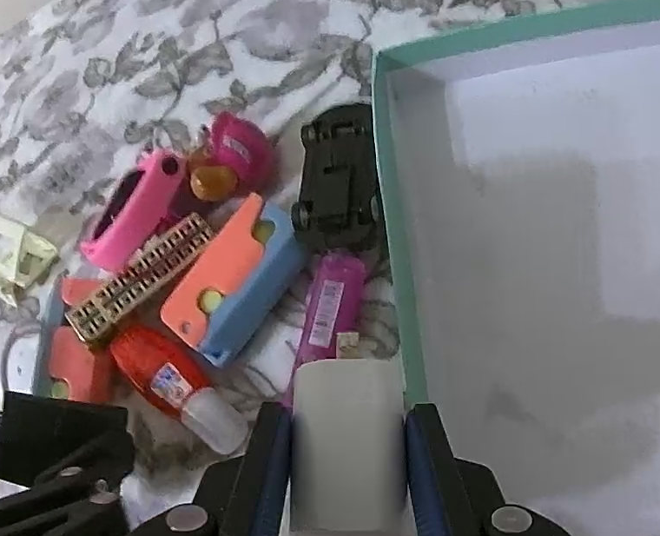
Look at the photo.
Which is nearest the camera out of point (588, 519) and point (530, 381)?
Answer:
Point (588, 519).
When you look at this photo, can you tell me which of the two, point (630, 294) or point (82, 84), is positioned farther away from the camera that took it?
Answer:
Point (82, 84).
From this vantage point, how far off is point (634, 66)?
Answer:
Around 0.216 meters.
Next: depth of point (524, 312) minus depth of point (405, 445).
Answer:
Around 0.080 meters.
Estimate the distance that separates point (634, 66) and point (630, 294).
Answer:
Around 0.120 meters.
